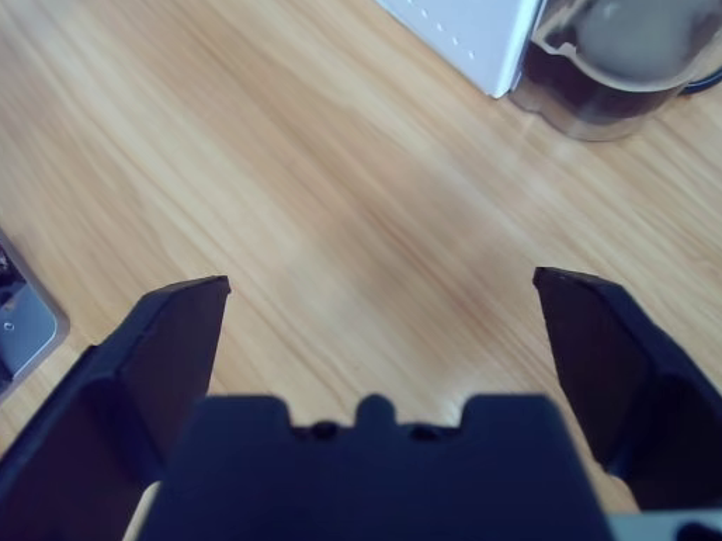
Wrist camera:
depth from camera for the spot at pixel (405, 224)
Its depth is about 0.236 m.
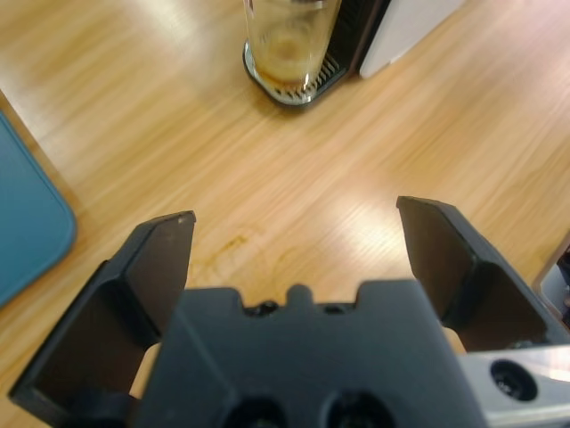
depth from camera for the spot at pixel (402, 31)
Its depth is about 0.240 m.
